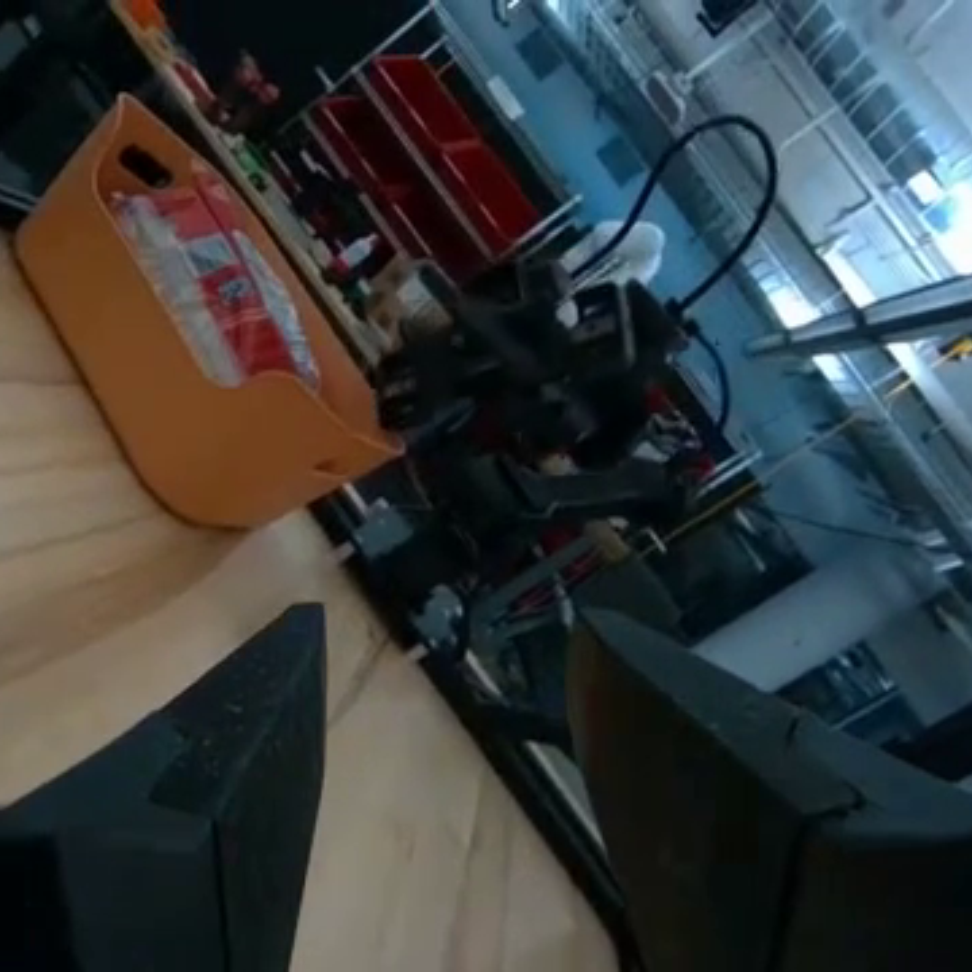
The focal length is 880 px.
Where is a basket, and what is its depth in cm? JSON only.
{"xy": [155, 403], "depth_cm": 52.0}
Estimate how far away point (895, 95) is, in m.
3.80
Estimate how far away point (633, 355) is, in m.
0.54
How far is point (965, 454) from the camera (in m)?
4.58
